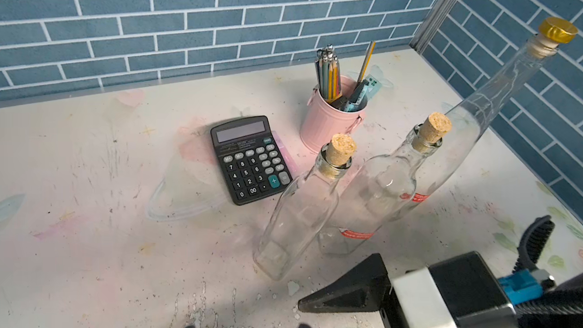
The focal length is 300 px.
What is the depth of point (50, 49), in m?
0.546
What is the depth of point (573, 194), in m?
0.643
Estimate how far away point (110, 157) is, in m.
0.539
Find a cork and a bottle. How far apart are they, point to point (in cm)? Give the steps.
Cork: pixel (342, 146), depth ≈ 26.0 cm
Bottle: pixel (306, 207), depth ≈ 31.4 cm
Difference in the image plane ≈ 6.0 cm
Depth difference = 31.4 − 26.0 = 5.4 cm
Straight-line distance = √(difference in the image plane² + depth difference²) = √(6.0² + 5.4²) = 8.1 cm
